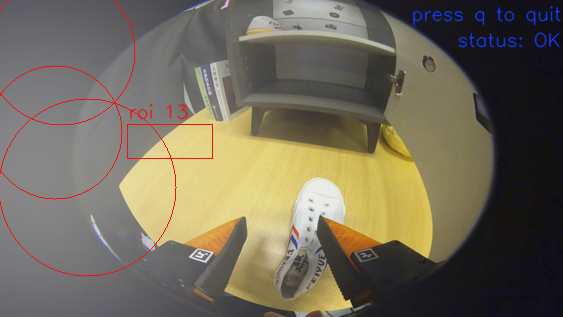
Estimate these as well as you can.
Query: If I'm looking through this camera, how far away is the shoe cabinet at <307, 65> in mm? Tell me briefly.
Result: It's roughly 399 mm from the lens.
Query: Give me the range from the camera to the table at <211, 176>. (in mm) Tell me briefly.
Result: About 298 mm.
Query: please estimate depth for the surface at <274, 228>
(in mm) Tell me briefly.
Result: Close to 221 mm.
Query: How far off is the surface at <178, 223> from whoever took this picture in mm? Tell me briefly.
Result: 212 mm.
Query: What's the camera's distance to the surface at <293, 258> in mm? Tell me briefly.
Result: 141 mm from the camera.
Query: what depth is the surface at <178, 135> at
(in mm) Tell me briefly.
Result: It's about 428 mm away.
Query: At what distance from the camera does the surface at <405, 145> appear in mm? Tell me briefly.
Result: Roughly 172 mm.
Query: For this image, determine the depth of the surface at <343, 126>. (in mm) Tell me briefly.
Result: That's 417 mm.
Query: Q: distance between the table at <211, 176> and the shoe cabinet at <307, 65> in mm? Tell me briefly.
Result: Estimated: 514 mm.
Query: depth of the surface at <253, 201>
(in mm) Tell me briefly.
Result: It's about 257 mm away.
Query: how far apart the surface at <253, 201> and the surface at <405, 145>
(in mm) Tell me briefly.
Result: The distance is about 292 mm.
